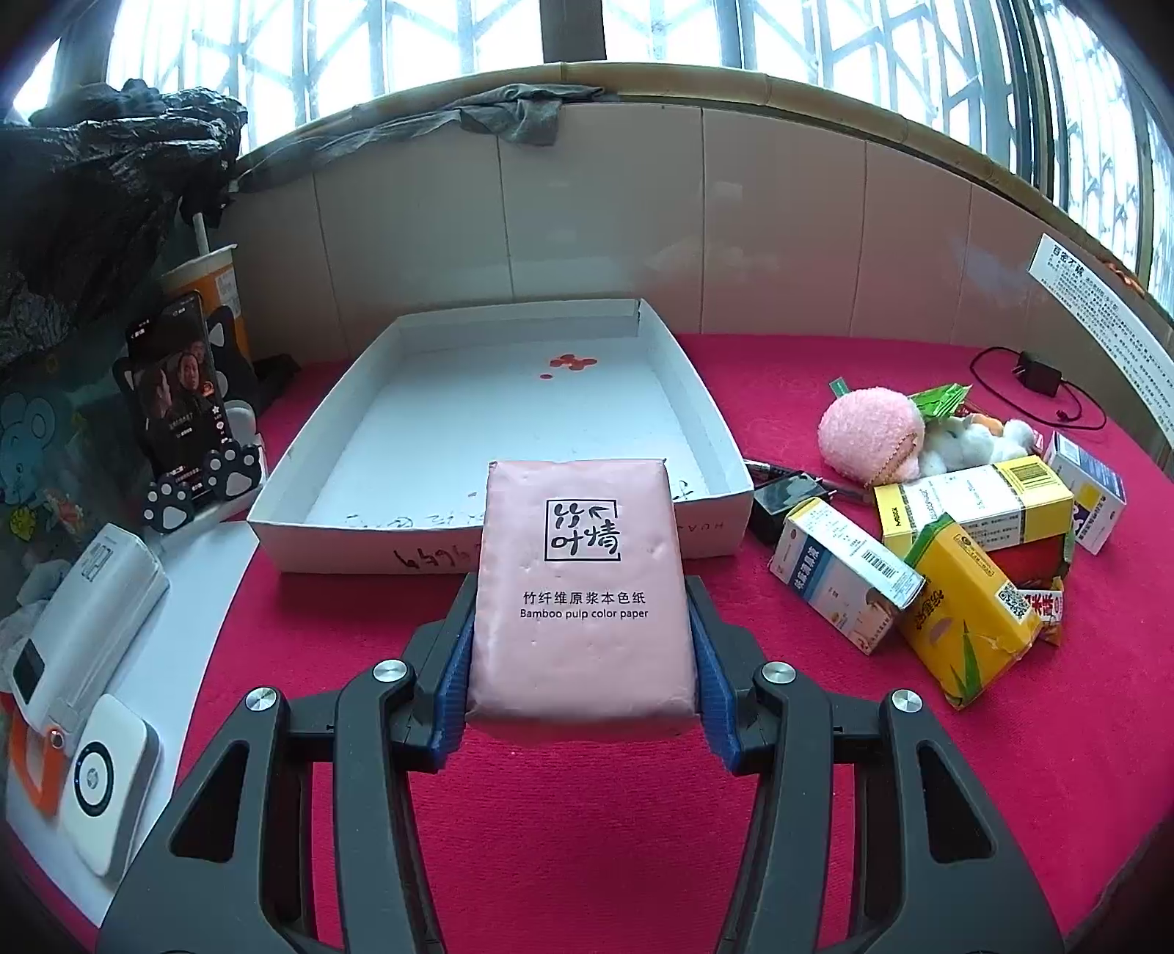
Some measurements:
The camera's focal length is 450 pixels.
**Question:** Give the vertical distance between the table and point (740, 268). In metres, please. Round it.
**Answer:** 0.07 meters.

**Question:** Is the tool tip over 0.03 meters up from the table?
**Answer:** Yes.

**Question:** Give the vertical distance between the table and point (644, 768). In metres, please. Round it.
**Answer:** 0.00 meters.

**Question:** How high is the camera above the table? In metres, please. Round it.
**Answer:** 0.17 meters.

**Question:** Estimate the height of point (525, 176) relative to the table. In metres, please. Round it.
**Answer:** 0.17 meters.

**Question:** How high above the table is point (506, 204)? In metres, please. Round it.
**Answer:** 0.14 meters.

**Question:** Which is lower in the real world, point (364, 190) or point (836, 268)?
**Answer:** Point (836, 268).

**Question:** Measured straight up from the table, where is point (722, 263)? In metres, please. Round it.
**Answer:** 0.08 meters.

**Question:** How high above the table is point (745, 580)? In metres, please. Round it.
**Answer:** 0.00 meters.

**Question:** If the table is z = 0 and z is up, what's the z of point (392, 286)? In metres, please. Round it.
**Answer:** 0.07 meters.

